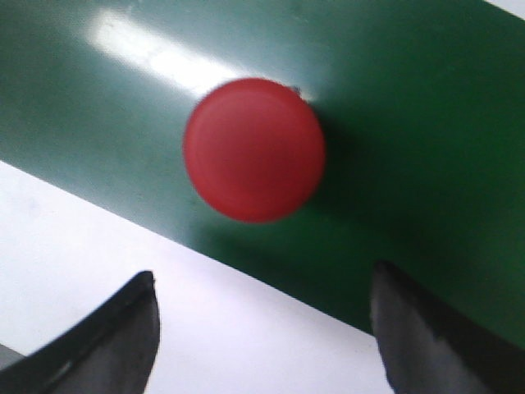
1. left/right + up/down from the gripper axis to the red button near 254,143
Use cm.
0.5 left, then 4.3 up
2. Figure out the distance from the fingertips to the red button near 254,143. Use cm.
4.5
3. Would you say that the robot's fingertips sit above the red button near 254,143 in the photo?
no
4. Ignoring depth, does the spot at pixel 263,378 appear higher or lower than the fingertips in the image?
lower
